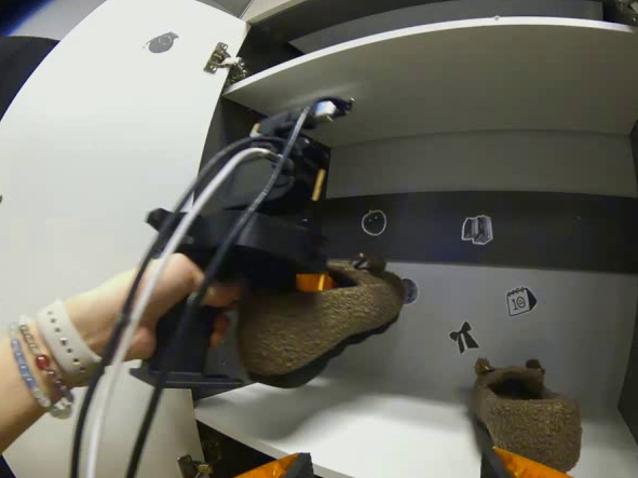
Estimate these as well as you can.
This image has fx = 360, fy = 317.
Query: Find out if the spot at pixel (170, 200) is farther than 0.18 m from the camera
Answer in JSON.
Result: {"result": true}
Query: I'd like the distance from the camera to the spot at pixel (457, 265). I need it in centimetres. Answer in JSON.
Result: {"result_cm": 44.8}
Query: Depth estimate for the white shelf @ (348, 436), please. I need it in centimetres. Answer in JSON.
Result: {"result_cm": 29.0}
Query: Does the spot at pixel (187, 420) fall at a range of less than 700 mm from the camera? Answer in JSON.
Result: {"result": true}
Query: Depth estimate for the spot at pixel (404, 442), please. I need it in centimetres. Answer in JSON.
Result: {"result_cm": 26.9}
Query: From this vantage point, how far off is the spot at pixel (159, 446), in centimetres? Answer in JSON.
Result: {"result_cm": 29.4}
